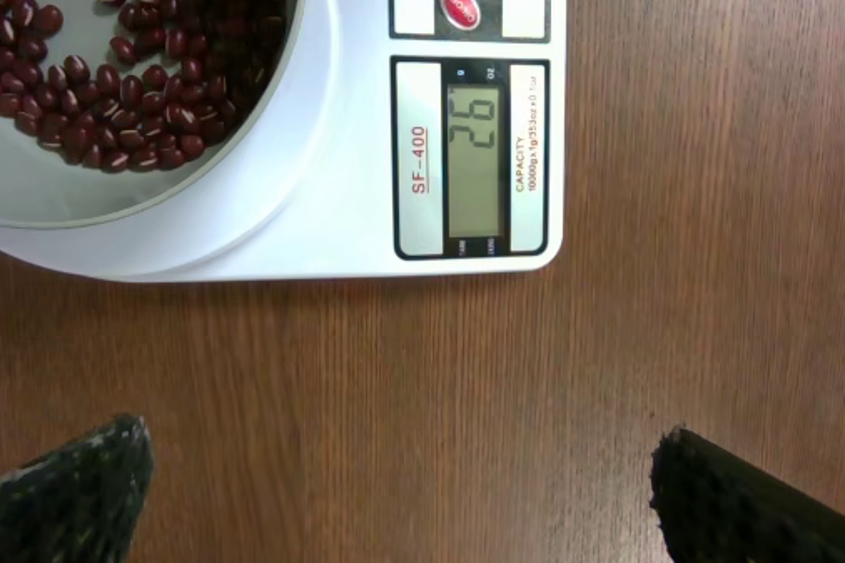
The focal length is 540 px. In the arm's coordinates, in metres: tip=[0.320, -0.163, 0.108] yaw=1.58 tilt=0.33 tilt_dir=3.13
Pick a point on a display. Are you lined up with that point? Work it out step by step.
Display: at (475, 206)
Going straight down, the gripper lands at: (407, 312)
Gap right in the picture: about 0.023 m
Gap up in the picture: about 0.042 m
Picture right, in the arm's axes = (cos(yaw), sin(yaw)) = (cos(1.58), sin(1.58)) = (-0.009, 1.000)
Picture up, in the arm's axes = (-sin(yaw), cos(yaw)) = (-1.000, -0.009)
Move = gap right * picture right + gap up * picture up = 0.023 * (-0.009, 1.000) + 0.042 * (-1.000, -0.009) = (-0.042, 0.023) m
New position = tip + move = (0.320, -0.163) + (-0.042, 0.023) = (0.278, -0.140) m
Length of the move = sqrt((-0.042)^2 + 0.023^2) = 0.048 m
Lined up (within 0.02 m)? 0.048 >= 0.02, so no
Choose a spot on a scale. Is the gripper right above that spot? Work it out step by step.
Scale: at (389, 176)
Going straight down, the gripper lands at: (407, 312)
Gap right in the picture: about -0.007 m
Gap up in the picture: about 0.052 m
Picture right, in the arm's axes = (cos(yaw), sin(yaw)) = (cos(1.58), sin(1.58)) = (-0.009, 1.000)
Picture up, in the arm's axes = (-sin(yaw), cos(yaw)) = (-1.000, -0.009)
Move = gap right * picture right + gap up * picture up = -0.007 * (-0.009, 1.000) + 0.052 * (-1.000, -0.009) = (-0.052, -0.007) m
New position = tip + move = (0.320, -0.163) + (-0.052, -0.007) = (0.268, -0.170) m
Length of the move = sqrt((-0.052)^2 + (-0.007)^2) = 0.052 m
Lined up (within 0.02 m)? 0.052 >= 0.02, so no
